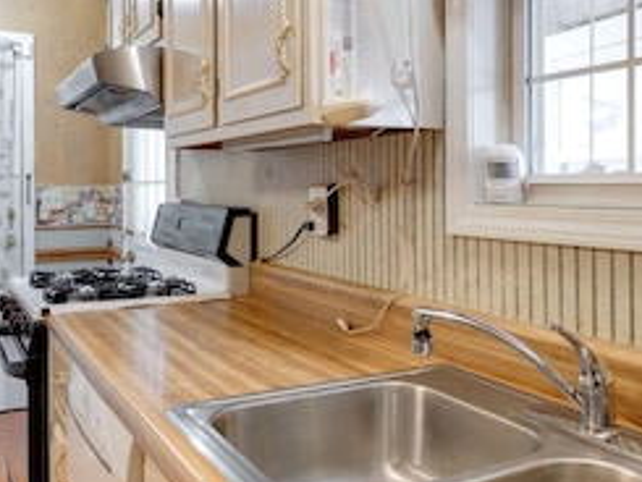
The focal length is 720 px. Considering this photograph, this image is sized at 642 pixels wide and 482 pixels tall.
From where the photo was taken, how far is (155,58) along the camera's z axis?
223 centimetres

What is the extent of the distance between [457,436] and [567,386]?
0.21m

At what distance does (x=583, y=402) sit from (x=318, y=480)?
1.52ft

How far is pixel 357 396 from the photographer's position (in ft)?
4.08

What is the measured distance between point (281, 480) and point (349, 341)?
433 millimetres

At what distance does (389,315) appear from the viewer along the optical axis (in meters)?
1.56

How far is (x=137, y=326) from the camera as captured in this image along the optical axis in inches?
70.1

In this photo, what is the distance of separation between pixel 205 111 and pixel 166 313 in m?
0.56

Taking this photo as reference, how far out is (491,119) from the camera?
53.6 inches

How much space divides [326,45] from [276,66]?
0.61 ft

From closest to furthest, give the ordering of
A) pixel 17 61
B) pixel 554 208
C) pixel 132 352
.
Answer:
pixel 554 208, pixel 132 352, pixel 17 61

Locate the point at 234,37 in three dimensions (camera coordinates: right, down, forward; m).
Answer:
(-0.21, -0.49, 1.69)

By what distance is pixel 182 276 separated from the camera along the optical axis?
2714 millimetres

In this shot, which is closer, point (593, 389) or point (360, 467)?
point (593, 389)

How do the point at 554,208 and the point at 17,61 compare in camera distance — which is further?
the point at 17,61

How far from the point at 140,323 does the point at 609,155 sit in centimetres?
117

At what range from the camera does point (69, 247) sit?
389cm

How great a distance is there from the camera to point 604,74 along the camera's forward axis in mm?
1230

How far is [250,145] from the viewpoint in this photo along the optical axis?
6.79 feet

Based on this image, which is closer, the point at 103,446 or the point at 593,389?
the point at 593,389

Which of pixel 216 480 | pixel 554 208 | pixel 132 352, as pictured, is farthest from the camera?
pixel 132 352

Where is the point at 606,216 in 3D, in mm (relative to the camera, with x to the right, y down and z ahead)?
(449, -42, 1119)

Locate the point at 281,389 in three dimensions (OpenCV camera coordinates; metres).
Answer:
(-0.07, 0.24, 1.22)
